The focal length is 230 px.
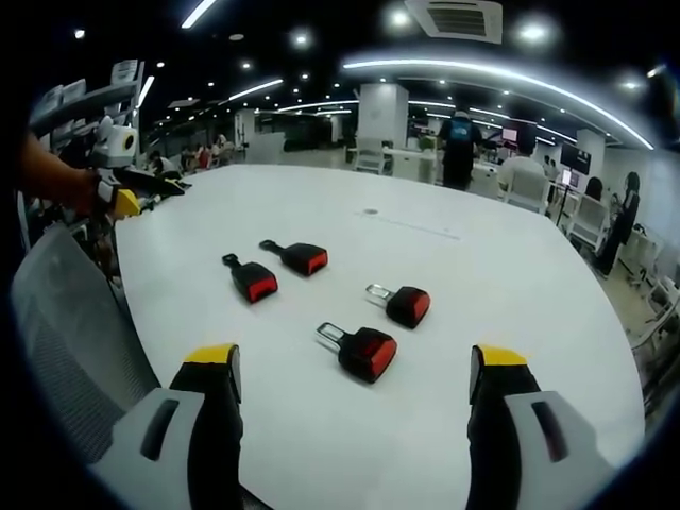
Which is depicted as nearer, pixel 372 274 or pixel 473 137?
pixel 372 274

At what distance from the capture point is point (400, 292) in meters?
0.28

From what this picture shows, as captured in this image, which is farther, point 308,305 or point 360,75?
point 360,75

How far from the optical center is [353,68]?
3707 millimetres

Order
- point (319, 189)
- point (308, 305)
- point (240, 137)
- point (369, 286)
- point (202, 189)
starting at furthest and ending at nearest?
point (240, 137) > point (202, 189) > point (319, 189) > point (369, 286) > point (308, 305)

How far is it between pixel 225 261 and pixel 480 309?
0.43m

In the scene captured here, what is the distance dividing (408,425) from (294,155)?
5477mm

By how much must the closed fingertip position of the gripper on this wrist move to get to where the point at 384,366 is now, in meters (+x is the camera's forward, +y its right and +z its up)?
(0.075, 0.033, -0.052)

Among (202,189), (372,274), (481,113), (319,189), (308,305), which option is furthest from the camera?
(481,113)

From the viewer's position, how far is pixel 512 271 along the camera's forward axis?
0.37 m

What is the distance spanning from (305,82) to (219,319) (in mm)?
5910

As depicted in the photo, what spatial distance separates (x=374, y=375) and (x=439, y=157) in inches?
124.81

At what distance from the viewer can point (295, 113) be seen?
16.997ft

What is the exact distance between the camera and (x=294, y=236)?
48.6 cm

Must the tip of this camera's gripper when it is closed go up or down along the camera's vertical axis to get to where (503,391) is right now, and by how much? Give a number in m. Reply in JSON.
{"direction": "up", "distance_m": 0.019}

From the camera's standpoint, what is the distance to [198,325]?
0.24 meters

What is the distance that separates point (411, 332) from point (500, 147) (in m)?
3.79

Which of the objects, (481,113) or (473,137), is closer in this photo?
(473,137)

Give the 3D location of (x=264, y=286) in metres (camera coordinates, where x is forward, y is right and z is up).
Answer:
(0.297, -0.115, -0.049)

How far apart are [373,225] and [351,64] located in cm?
492.1

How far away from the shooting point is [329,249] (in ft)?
1.43

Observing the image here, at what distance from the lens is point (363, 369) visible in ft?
0.63

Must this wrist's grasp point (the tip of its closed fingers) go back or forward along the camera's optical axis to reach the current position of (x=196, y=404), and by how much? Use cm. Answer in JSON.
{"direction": "back", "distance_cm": 8.2}

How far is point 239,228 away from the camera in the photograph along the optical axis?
0.52 m

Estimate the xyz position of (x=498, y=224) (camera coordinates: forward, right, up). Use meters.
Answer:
(0.615, 0.504, 0.089)

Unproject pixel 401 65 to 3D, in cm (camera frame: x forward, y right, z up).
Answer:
(329.3, 111.4, 378.6)

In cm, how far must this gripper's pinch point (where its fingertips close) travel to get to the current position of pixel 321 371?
10.4
